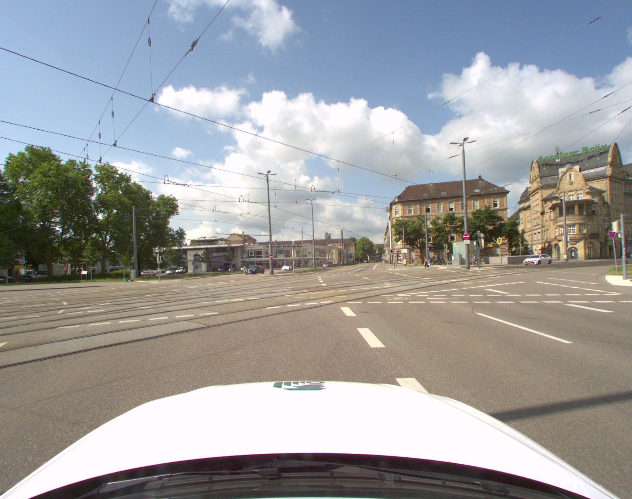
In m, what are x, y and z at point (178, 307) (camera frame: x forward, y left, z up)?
(10.90, 4.98, -2.07)

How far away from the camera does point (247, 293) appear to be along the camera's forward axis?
15642 millimetres

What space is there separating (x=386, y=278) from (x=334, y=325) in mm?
17209

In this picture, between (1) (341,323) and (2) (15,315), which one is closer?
(1) (341,323)

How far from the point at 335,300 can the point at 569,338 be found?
6.70 metres

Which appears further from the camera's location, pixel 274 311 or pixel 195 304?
pixel 195 304

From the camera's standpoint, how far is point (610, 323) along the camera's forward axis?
23.9ft

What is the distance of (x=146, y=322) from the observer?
801 cm

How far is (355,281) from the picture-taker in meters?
22.4

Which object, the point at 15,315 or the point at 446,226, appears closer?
the point at 15,315

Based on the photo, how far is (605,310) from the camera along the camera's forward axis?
29.2ft

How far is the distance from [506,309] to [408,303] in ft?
8.73

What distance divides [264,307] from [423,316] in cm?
485

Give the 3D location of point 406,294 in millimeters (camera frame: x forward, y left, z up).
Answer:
(13137, -3651, -1823)

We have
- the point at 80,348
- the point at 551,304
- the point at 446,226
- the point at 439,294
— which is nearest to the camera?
the point at 80,348

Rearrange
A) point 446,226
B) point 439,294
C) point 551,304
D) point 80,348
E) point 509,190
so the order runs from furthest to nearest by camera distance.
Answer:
1. point 509,190
2. point 446,226
3. point 439,294
4. point 551,304
5. point 80,348

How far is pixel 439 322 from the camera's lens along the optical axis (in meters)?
7.42

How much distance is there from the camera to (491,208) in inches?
2638

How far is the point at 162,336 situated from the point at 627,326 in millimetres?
9840

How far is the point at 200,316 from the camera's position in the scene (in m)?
8.80

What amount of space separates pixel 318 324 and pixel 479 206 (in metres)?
78.3

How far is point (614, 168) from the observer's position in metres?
80.0

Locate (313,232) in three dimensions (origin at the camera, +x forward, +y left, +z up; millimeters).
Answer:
(64497, 873, 3437)
